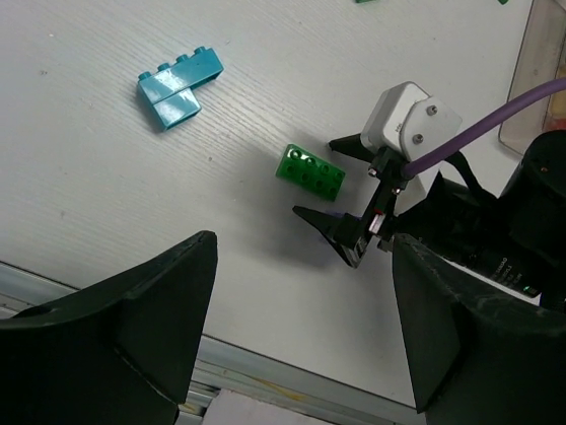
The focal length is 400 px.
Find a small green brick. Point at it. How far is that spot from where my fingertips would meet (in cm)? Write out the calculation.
Where the fingertips would meet: pixel (302, 241), depth ≈ 14.9 cm
Small green brick: pixel (300, 167), depth ≈ 37.2 cm
Ahead = object depth - fingertip depth = 37.2 - 14.9 = 22.3 cm
Right of the fingertips ≈ -1.0 cm
Down from the fingertips ≈ -4.3 cm
Distance = √(ahead² + right² + down²) = √(22.3² + (-1.0)² + (-4.3)²) = 22.7 cm
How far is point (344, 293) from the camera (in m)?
0.409
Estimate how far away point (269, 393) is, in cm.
38.0
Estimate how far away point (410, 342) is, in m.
0.119
